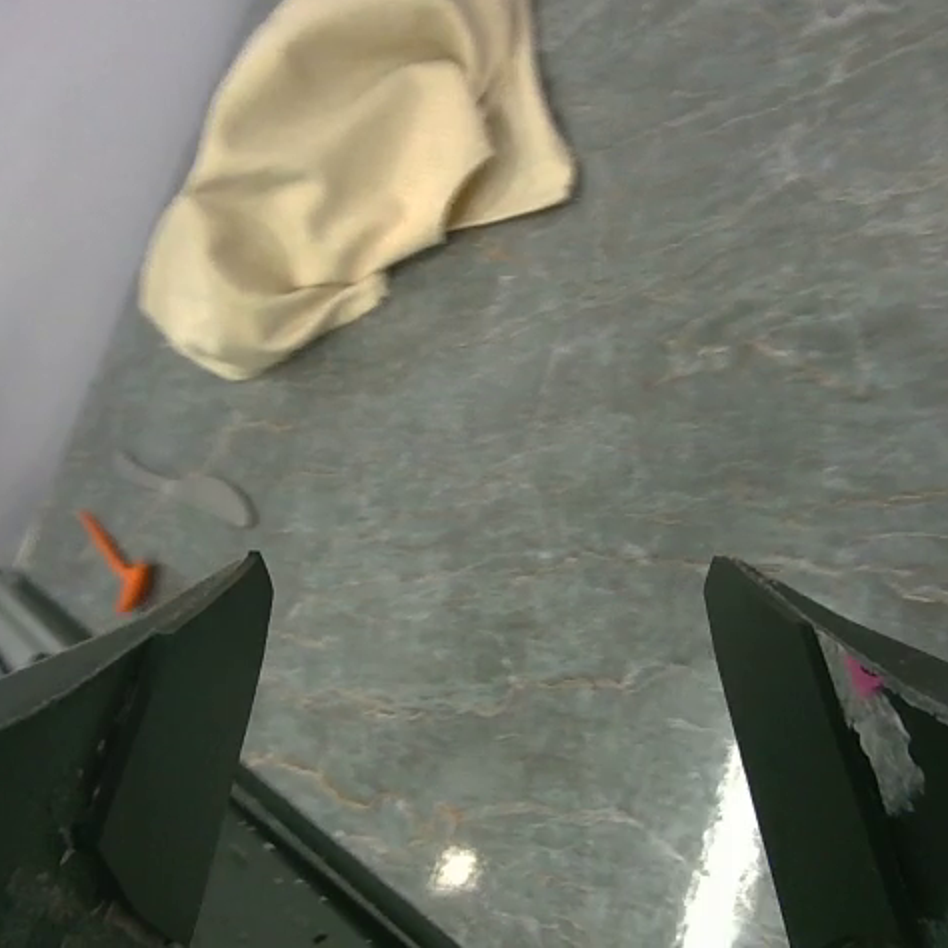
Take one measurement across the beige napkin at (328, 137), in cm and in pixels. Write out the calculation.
Actual span ≈ 14.0 cm
Edge pixels: (264, 25), (399, 259)
Span in the image = √((399 − 264)² + (259 − 25)²) = 270 px
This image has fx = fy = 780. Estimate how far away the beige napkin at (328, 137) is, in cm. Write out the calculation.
Distance from the camera = focal length × actual span / span in the image = 780 × 14.0 / 270 = 40.4 cm
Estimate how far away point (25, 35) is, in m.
0.709
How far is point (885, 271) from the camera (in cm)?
27.4
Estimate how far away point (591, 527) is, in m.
0.321
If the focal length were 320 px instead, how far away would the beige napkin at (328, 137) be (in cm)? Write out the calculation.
Distance from the camera = focal length × actual span / span in the image = 320 × 14.0 / 270 = 16.6 cm
